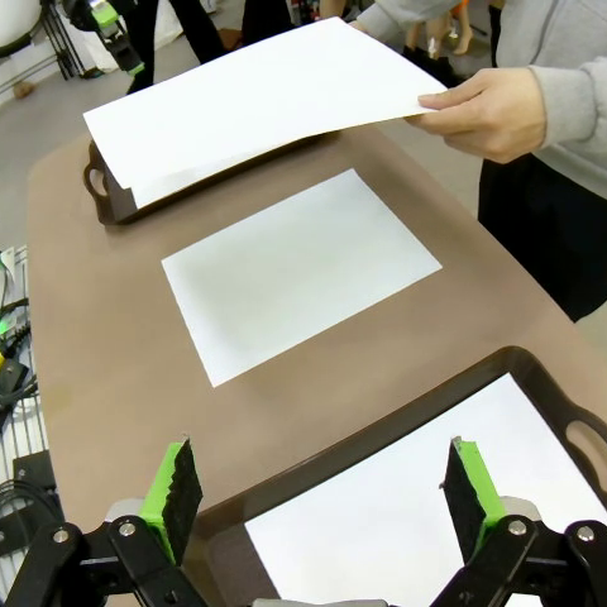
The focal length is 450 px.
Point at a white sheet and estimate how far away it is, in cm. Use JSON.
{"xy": [312, 259], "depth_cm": 54.9}
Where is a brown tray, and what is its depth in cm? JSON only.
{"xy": [223, 562], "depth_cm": 37.2}
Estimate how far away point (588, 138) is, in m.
0.353
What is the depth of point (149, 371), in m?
0.494
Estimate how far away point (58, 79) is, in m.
3.220
